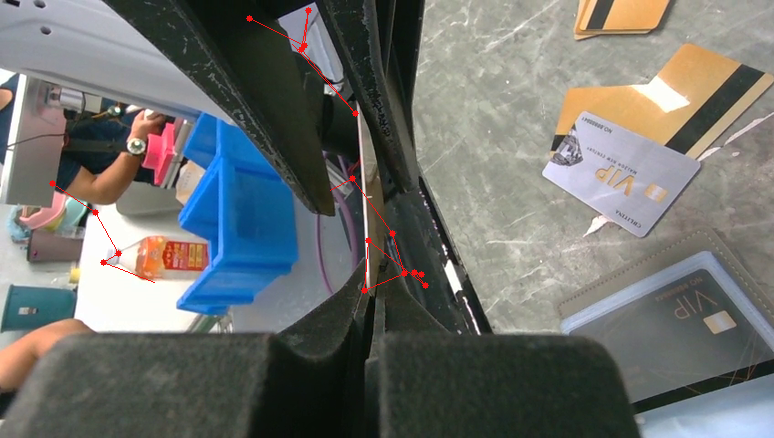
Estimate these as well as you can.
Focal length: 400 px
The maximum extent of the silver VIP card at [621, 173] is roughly 8 cm.
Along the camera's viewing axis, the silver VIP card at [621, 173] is 26 cm out.
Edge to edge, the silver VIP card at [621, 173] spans 5 cm.
